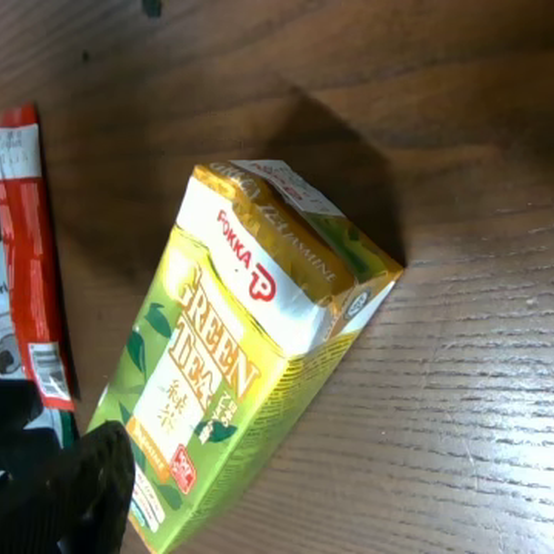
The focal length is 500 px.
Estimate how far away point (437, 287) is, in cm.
13.9
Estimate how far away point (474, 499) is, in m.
0.144
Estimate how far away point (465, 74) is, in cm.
12.4
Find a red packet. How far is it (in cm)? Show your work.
Pixel: (14, 137)
Endpoints: (11, 110), (48, 406)
Apparent span = √((48 - 11)² + (406 - 110)²) = 298 px
Actual span ≈ 15.2 cm
Distance = focal length × actual span / apparent span = 500 × 15.2 / 298 = 25.5 cm
